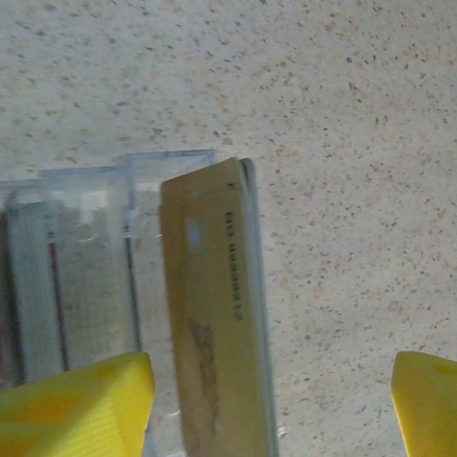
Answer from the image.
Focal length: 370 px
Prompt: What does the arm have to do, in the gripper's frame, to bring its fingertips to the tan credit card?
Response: 0.016 m to the left, 0.035 m up, 0.018 m forward

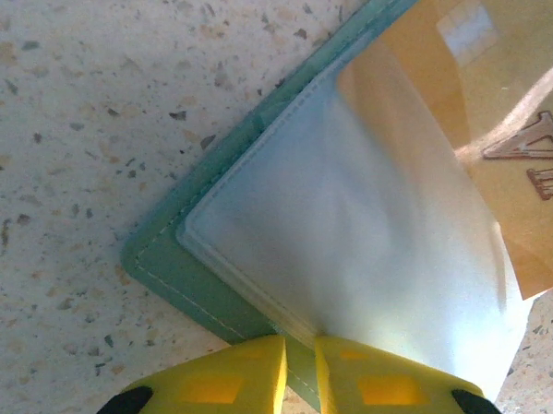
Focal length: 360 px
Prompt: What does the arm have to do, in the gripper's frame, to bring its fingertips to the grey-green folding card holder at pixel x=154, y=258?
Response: 0.032 m to the left, 0.030 m up, 0.003 m back

